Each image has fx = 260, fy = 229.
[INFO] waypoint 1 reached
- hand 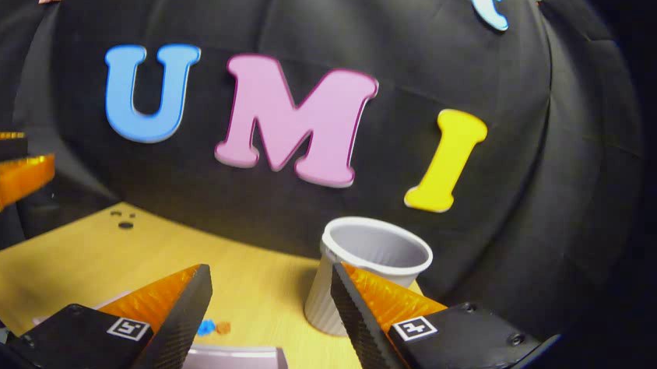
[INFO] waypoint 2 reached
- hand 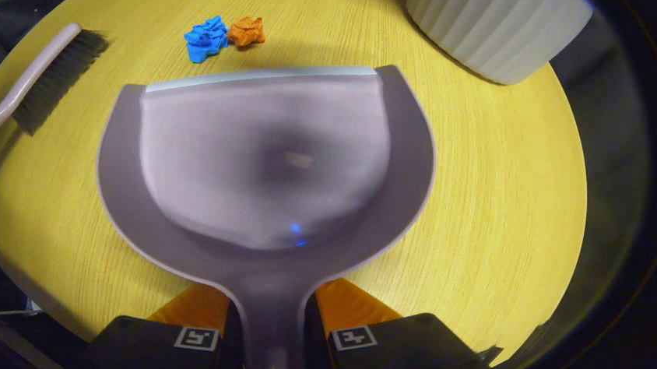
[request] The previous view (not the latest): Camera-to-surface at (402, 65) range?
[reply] 0.453 m
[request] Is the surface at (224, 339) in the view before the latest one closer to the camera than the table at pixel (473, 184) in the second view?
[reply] no
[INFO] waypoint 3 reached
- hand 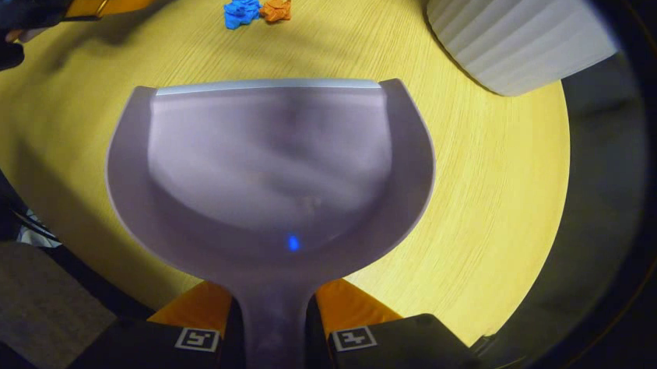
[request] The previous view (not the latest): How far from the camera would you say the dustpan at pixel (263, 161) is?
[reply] 0.146 m
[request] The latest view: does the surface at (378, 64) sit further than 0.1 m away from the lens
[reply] yes
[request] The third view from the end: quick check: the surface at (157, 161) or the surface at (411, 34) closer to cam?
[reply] the surface at (411, 34)
